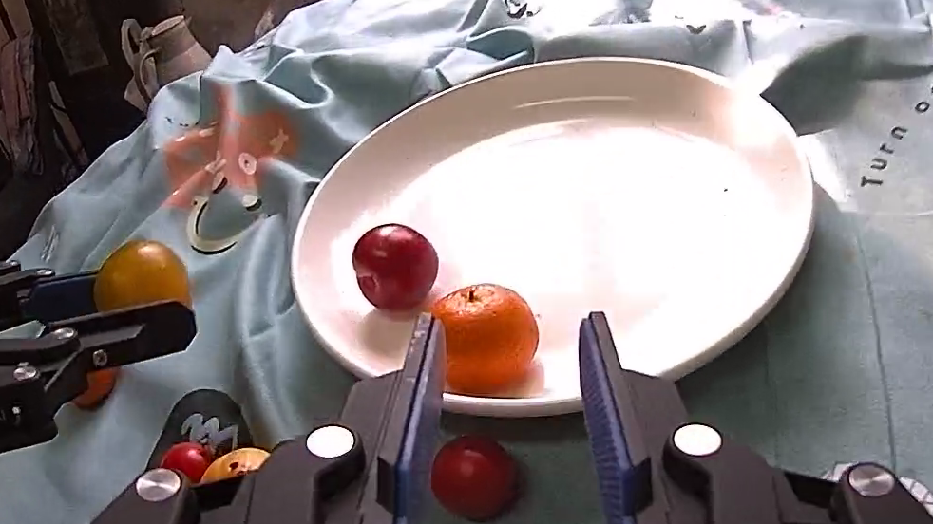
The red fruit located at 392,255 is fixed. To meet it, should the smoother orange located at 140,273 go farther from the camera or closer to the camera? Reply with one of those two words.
farther
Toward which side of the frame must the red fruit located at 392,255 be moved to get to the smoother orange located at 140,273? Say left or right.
left
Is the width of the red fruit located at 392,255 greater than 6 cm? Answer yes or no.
no
